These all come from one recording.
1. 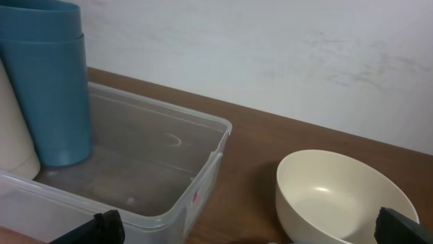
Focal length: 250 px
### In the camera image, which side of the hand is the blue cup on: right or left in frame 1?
Left

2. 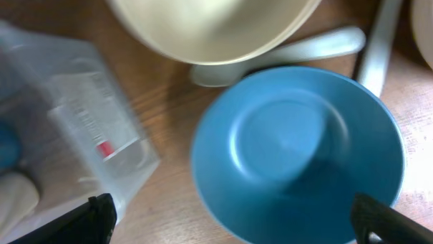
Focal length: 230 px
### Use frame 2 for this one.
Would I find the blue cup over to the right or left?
Right

